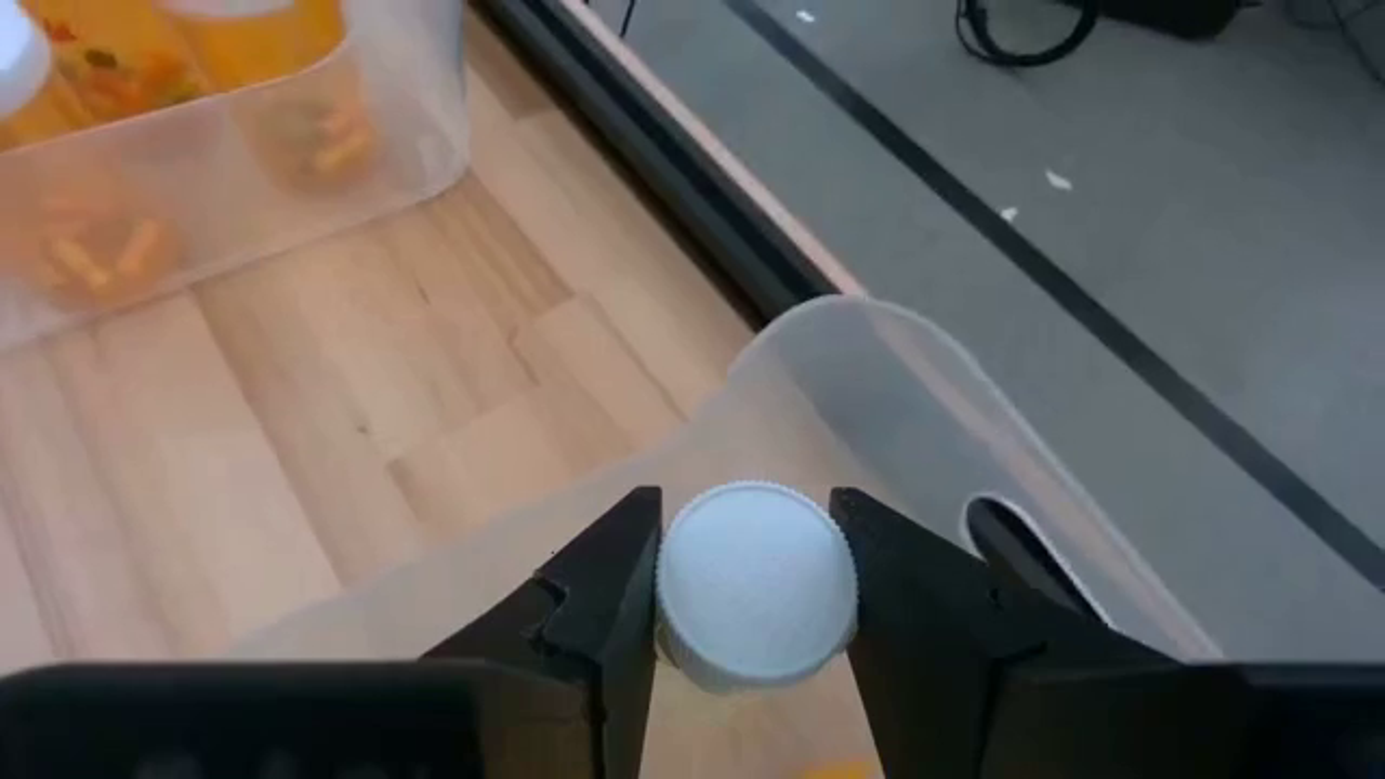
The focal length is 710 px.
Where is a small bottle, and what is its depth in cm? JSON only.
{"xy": [89, 241], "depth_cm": 17.9}
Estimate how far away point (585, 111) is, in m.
0.241
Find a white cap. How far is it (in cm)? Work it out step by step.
Location: (758, 570)
Endpoints: (744, 484), (767, 684)
Apparent size = sqrt((767 - 744)^2 + (684 - 484)^2) = 201 px
Physical size ≈ 2.5 cm
Distance = focal length * physical size / apparent size = 710 * 2.5 / 201 = 8.8 cm
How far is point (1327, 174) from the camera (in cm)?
141.8
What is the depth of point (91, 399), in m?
0.188
